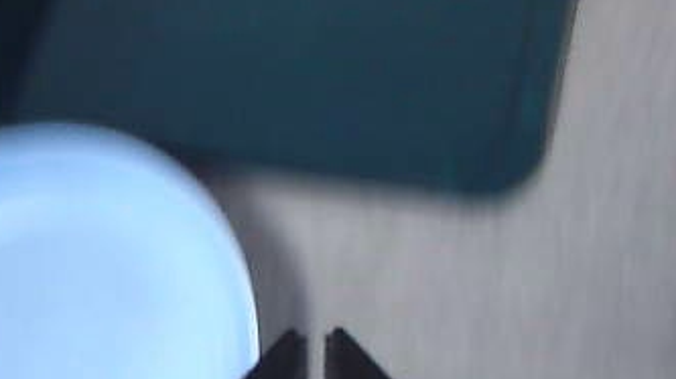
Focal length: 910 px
How far forward is the light-blue plate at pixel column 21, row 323, measured from the fingertips along where the gripper points?
[A] 20.0cm
[B] 31.9cm
Answer:
A
Which side would I find the light-blue plate on relative to my fingers, left or right?
[A] left
[B] right
Answer:
A
